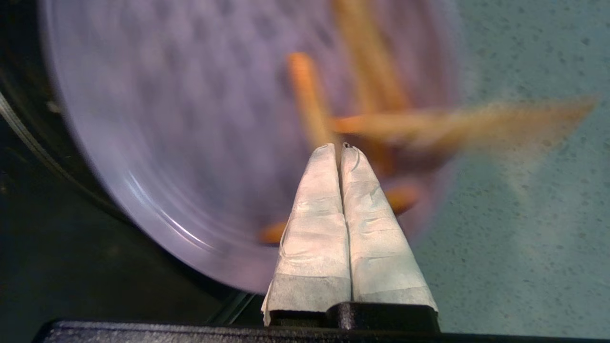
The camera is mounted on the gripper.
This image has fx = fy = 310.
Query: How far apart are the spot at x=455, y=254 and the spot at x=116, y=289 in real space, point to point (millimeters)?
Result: 267mm
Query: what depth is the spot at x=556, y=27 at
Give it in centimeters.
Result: 14.5cm
